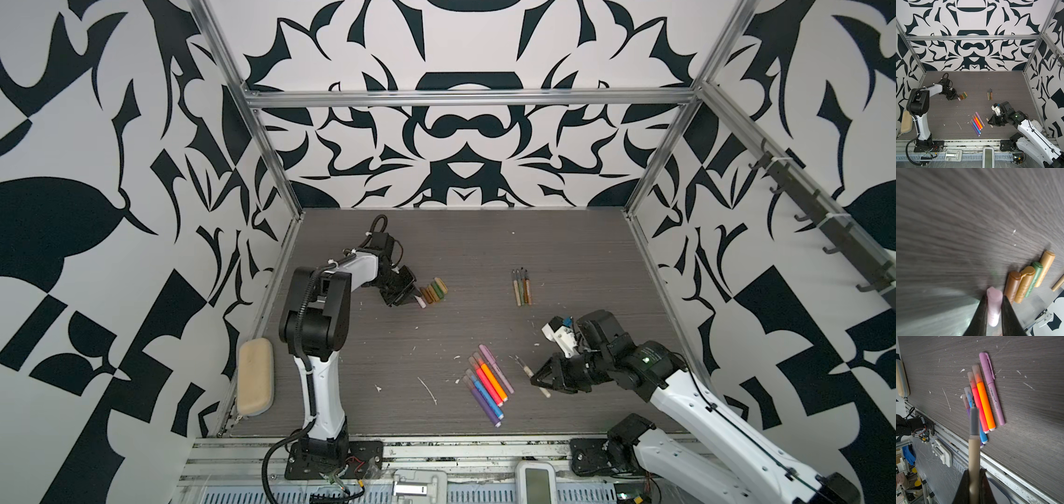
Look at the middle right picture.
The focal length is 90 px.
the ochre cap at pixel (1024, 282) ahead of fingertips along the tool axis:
1.9 cm.
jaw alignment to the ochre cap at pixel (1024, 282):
3.7 cm right, 0.5 cm up.
